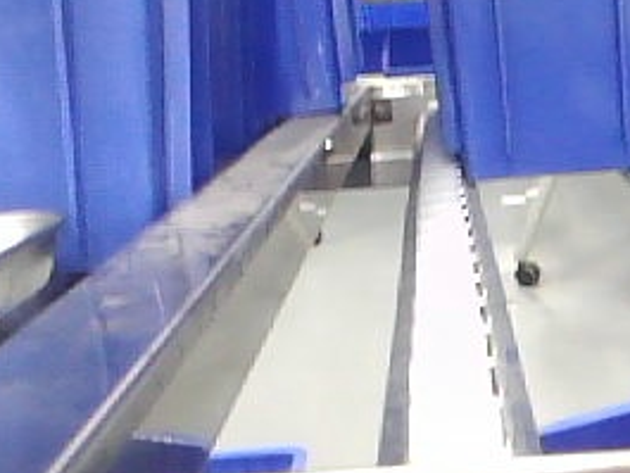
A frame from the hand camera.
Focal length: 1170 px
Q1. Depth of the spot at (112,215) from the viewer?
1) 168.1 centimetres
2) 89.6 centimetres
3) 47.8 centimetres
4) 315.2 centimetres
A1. 3

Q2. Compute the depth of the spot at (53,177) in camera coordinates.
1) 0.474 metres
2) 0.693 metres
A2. 1

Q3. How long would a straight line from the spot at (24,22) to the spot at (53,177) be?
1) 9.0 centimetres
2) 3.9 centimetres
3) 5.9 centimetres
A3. 3

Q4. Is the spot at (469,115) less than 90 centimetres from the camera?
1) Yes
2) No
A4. 1

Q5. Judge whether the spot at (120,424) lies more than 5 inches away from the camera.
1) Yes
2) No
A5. 1

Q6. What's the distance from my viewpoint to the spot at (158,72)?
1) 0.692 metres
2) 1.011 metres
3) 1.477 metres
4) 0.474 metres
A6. 4

